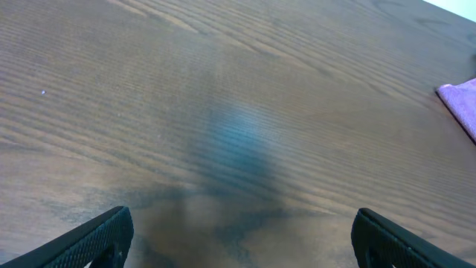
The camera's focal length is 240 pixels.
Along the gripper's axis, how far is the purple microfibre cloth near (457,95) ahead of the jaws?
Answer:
Roughly 27.6 centimetres.
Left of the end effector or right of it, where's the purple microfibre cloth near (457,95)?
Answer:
I'd say right.
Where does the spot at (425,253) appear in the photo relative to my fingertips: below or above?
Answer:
The spot at (425,253) appears below the fingertips in the photo.
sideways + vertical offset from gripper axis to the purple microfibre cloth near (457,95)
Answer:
Move the gripper 32.4 centimetres right and 3.3 centimetres down.
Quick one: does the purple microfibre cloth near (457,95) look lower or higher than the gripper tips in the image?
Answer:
In the image, the purple microfibre cloth near (457,95) appears higher than the gripper tips.
